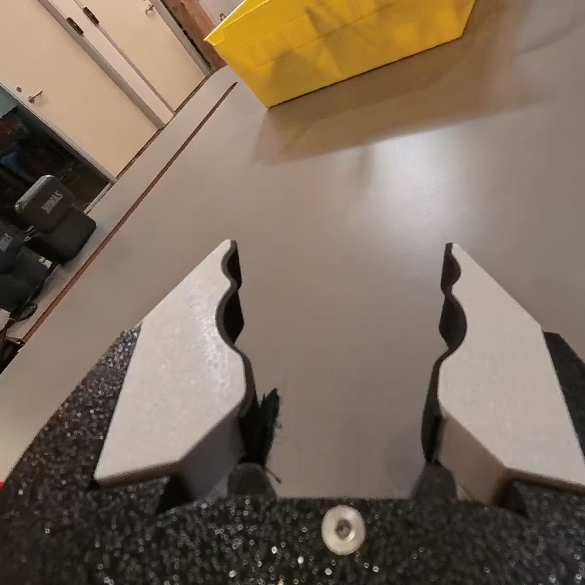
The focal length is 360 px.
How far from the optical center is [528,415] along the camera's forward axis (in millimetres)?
65

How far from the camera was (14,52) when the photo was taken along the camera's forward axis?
3.475 m

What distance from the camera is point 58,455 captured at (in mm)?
69

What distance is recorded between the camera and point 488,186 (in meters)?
0.194

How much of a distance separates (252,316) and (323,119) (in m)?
0.242

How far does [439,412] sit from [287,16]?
1.382 ft

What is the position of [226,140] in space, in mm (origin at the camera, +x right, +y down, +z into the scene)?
(-86, -212, 507)

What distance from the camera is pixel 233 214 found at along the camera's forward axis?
0.354 m

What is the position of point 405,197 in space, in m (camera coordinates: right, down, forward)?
(0.076, -0.064, 0.230)

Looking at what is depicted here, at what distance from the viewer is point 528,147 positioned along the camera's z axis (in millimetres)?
193

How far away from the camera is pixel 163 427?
2.82 inches

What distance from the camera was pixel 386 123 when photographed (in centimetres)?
29.8

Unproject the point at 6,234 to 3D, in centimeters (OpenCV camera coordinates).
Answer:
(-35.9, -7.8, 51.6)

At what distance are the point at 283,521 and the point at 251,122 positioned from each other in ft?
1.699

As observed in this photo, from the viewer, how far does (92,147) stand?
12.921 feet
